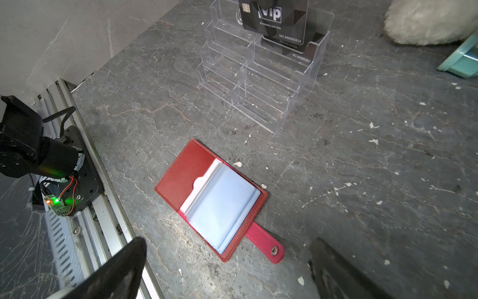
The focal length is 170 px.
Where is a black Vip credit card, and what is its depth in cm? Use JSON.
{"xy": [279, 22], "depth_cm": 18.8}
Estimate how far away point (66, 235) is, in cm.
29.2
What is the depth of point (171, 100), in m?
0.359
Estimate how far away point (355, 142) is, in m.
0.244
